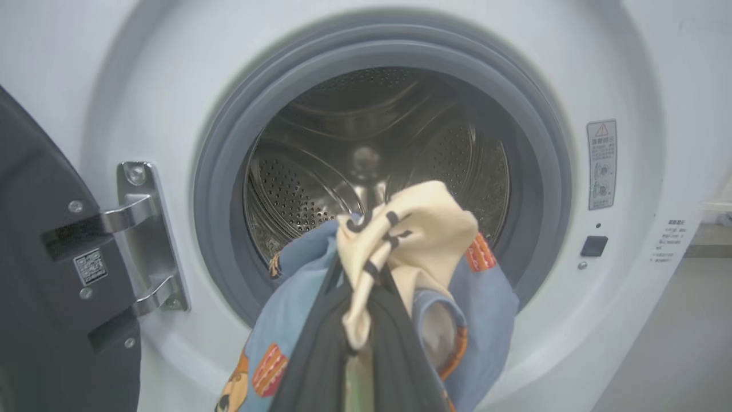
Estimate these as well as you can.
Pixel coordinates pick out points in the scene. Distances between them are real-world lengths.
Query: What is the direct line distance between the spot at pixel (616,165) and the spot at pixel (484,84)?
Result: About 14.2 cm apart.
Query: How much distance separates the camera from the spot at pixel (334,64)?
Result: 18.4 cm, roughly.
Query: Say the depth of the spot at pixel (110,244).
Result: Somewhere near 18.6 cm.
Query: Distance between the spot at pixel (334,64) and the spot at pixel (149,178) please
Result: They're about 15.3 cm apart.
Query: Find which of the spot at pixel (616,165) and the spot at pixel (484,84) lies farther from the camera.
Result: Looks like the spot at pixel (616,165).
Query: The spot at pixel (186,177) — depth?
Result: Maybe 20.6 cm.
